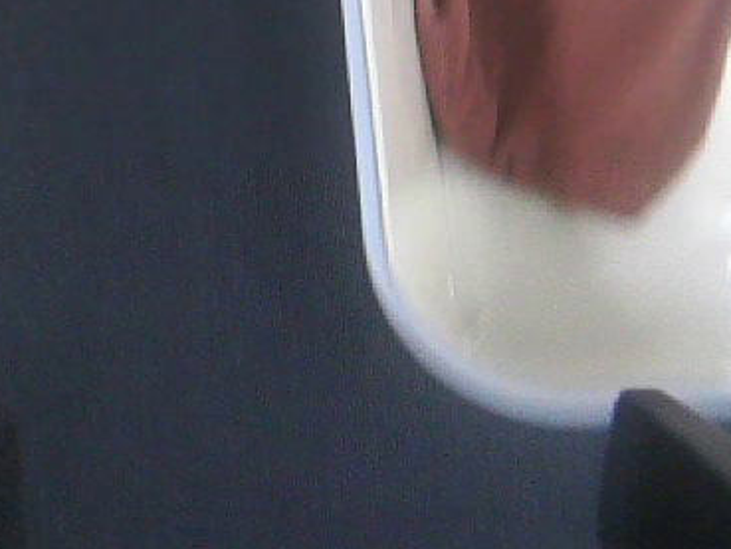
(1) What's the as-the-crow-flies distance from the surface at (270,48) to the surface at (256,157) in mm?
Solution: around 54 mm
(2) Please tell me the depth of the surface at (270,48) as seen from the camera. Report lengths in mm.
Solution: around 469 mm
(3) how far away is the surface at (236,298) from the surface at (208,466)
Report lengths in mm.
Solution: around 76 mm
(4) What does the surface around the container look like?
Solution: It is a plain, dark blue-grey surface.
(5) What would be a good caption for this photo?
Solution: A reddish-brown item rests inside a pale container, seen from a gripper's camera.
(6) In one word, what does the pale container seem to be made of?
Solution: Plastic
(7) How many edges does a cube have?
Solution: A cube has twelve edges.
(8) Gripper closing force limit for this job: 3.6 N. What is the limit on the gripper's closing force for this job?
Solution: The closing force limit is 3.6 N.
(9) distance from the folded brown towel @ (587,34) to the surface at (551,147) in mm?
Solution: around 55 mm
